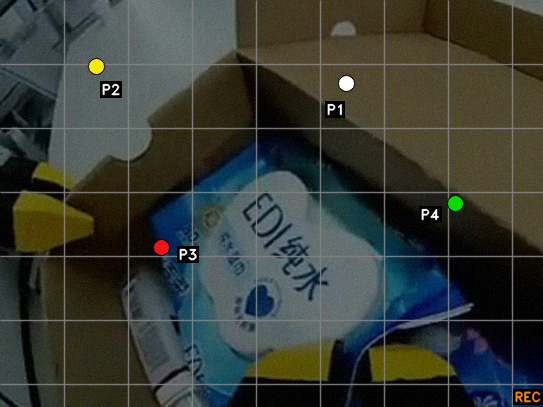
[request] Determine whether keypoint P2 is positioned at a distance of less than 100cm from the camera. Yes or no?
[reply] yes
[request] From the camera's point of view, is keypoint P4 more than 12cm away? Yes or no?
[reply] no
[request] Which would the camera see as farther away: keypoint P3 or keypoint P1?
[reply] keypoint P3
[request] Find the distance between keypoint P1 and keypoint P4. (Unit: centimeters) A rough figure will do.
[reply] approximately 8cm
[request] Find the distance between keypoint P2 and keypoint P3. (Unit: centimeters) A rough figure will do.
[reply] approximately 68cm
